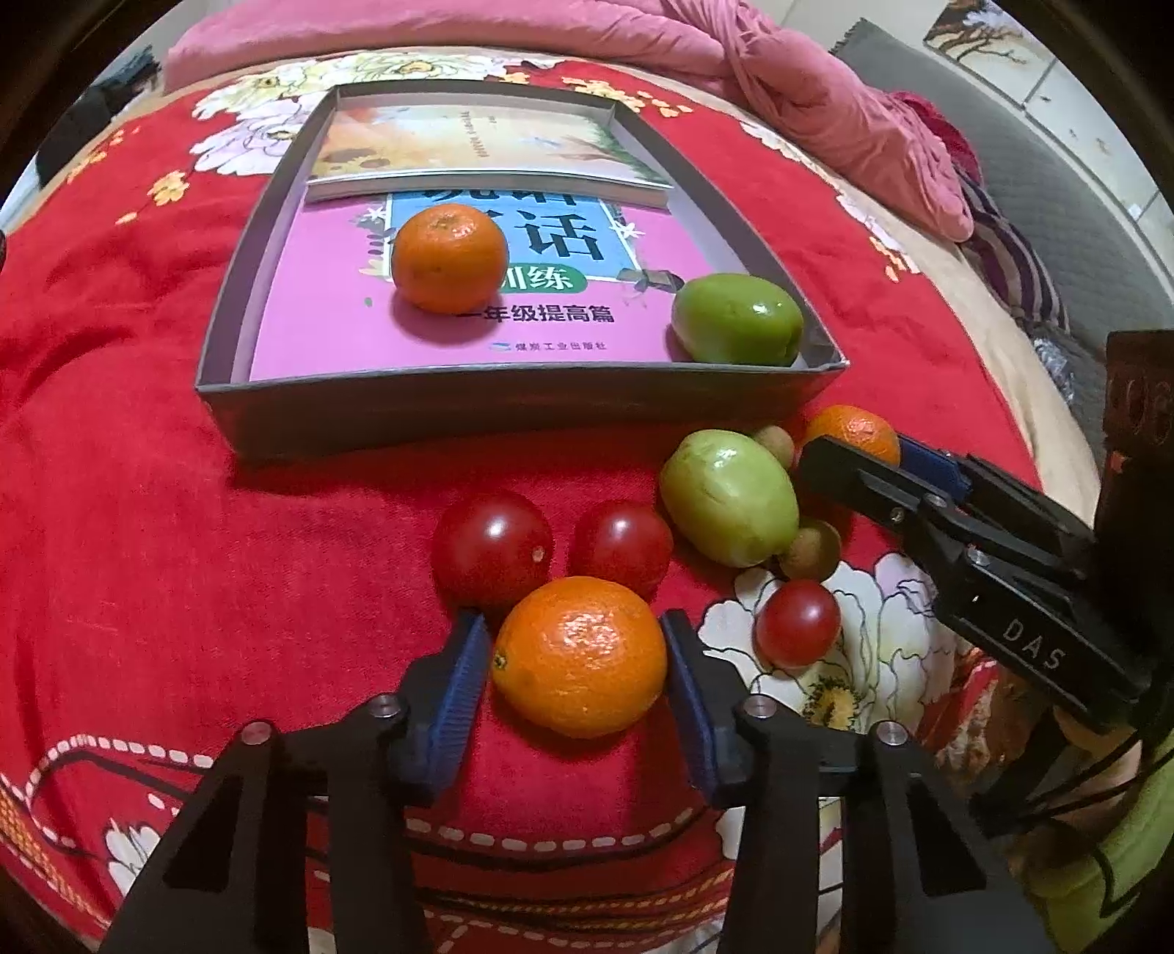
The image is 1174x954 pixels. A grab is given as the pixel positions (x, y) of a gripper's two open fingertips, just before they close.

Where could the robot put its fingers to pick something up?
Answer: [[362, 274], [531, 291]]

